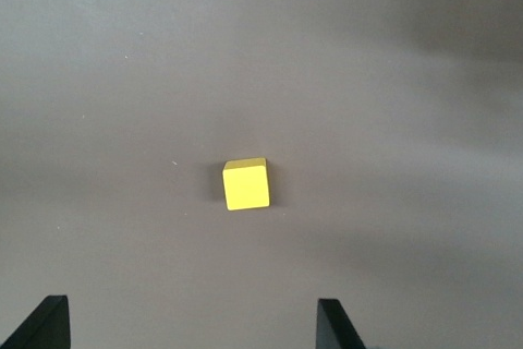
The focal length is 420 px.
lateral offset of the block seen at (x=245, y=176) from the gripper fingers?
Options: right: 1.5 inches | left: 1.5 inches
right: 1.5 inches
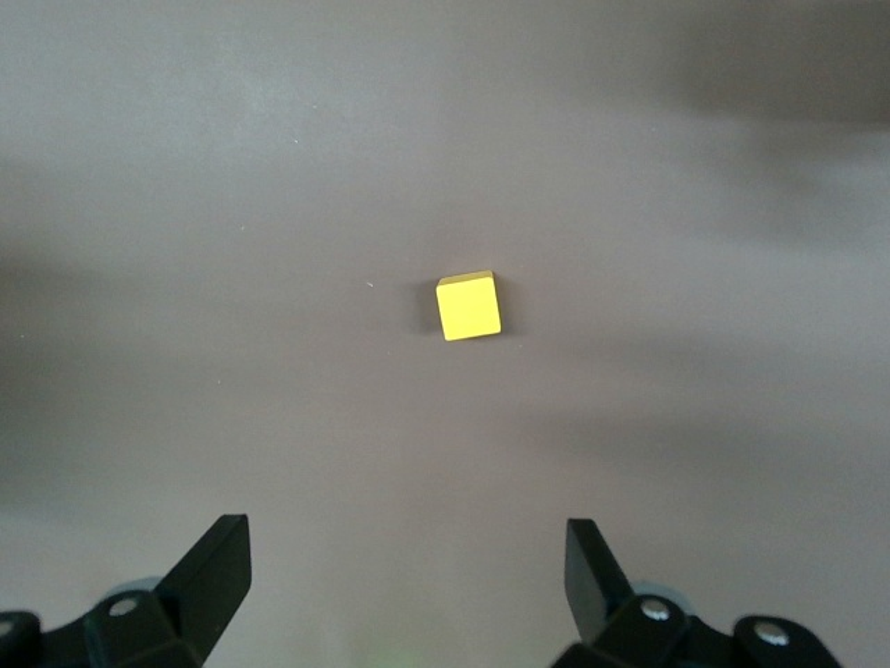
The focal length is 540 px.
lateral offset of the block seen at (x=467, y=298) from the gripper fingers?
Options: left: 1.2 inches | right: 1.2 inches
right: 1.2 inches
